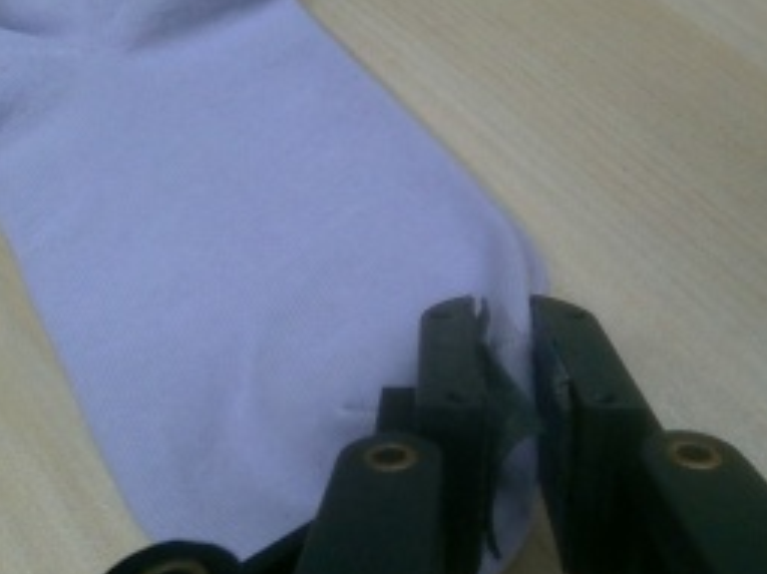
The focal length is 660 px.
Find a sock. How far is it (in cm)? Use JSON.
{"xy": [242, 220], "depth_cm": 11.9}
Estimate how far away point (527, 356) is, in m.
0.09
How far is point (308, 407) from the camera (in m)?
0.10
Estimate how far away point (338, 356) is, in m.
0.10
